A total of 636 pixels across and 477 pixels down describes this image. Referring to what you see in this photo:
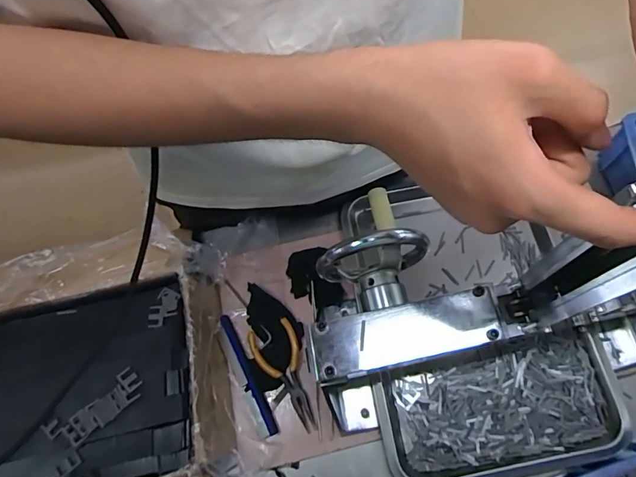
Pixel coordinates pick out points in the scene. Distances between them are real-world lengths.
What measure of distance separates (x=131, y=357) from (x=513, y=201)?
0.43 meters

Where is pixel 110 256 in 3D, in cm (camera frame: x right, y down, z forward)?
(-24.2, 2.0, 52.0)

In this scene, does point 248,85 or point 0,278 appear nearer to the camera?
point 248,85

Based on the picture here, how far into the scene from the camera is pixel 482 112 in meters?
0.17

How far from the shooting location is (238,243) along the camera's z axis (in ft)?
1.85

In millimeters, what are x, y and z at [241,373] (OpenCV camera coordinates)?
(-84, 152, 492)

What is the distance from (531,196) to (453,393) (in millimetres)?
349

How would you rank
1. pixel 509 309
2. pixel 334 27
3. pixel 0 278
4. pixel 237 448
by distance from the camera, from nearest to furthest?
1. pixel 334 27
2. pixel 509 309
3. pixel 237 448
4. pixel 0 278

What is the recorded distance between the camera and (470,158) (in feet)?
0.58

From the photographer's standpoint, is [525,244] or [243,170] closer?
[243,170]

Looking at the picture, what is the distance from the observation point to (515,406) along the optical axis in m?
0.44

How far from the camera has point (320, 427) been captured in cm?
47.0

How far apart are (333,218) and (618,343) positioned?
14.39 inches

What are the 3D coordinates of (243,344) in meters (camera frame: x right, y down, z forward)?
(-0.085, 0.125, 0.512)

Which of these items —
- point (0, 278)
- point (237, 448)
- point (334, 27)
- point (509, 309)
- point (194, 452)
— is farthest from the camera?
point (0, 278)

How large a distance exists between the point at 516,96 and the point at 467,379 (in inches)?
14.80

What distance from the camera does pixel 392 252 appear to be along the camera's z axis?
0.38 metres

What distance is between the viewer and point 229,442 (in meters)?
0.47

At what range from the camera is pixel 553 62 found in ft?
0.53

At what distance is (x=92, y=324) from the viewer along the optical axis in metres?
0.48

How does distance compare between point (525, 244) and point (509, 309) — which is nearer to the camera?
point (509, 309)

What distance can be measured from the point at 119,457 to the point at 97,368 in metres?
0.09

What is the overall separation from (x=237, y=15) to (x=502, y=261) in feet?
1.35
